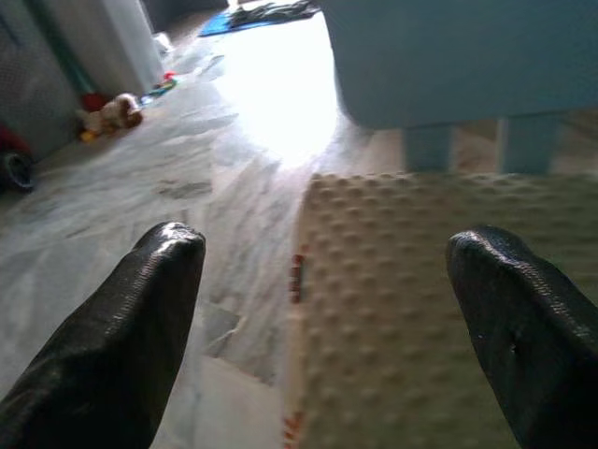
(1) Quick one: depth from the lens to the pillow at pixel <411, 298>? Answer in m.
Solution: Roughly 0.268 meters
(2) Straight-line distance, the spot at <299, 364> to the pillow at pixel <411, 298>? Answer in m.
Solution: Roughly 0.092 meters
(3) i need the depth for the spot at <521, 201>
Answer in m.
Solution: Roughly 0.313 meters
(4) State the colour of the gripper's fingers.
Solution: Black
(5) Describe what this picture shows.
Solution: Two dark gripper fingers are spread apart in front of a beige, bumpy, cushion-like object and a blue-grey plastic piece, with a shiny marble-patterned floor and a few toys by the wall at the left.
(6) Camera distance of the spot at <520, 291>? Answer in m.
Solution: Roughly 0.070 meters
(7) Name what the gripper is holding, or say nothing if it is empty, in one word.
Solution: Nothing
